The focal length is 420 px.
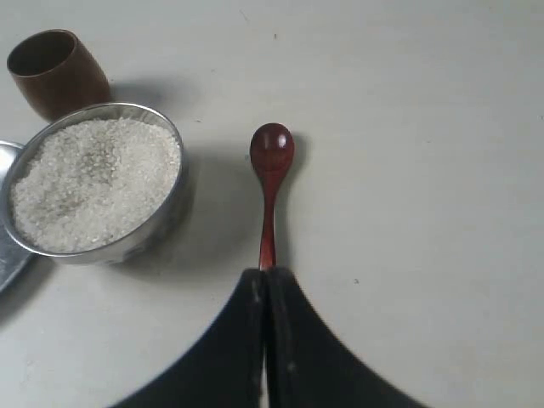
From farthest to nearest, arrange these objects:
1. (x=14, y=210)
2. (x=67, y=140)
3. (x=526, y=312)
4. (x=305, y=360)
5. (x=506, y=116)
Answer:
(x=506, y=116) > (x=67, y=140) > (x=14, y=210) > (x=526, y=312) > (x=305, y=360)

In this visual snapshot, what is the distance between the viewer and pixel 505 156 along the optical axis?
35.1cm

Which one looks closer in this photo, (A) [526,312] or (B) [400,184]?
(A) [526,312]

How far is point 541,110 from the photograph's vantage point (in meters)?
0.37

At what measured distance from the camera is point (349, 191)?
35.1cm

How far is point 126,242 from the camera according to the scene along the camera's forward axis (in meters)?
0.28

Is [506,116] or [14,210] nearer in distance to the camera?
[14,210]

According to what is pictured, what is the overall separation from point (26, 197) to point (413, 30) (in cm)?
40.0

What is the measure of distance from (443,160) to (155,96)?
0.29 m

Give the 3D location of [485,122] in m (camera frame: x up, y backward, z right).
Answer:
(0.056, -0.372, 0.189)

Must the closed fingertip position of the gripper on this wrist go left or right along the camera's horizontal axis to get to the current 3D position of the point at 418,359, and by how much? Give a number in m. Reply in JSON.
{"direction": "right", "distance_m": 0.097}

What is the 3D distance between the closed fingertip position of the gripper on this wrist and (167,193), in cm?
19.9

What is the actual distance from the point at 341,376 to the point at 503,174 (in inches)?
12.95

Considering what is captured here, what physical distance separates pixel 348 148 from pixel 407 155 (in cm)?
5.0

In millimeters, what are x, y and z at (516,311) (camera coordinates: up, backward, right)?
(-84, -285, 165)

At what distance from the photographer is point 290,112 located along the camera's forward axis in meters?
0.41

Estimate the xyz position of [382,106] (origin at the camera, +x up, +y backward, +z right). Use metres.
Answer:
(0.076, -0.397, 0.105)

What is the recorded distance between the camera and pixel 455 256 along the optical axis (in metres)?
0.31

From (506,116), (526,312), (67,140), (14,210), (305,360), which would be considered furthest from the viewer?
(506,116)

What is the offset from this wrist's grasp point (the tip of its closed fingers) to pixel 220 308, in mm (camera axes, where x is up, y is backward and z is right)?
(-58, -190, -37)

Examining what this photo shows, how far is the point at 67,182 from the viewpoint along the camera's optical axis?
32.6cm

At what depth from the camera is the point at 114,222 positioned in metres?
0.29

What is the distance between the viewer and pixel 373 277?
30.9 centimetres

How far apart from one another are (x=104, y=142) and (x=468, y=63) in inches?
13.68

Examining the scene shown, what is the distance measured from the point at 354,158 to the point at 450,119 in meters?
0.10

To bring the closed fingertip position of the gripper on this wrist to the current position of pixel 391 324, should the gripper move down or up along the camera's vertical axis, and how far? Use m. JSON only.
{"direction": "down", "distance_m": 0.063}

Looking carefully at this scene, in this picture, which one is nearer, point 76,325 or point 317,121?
point 76,325
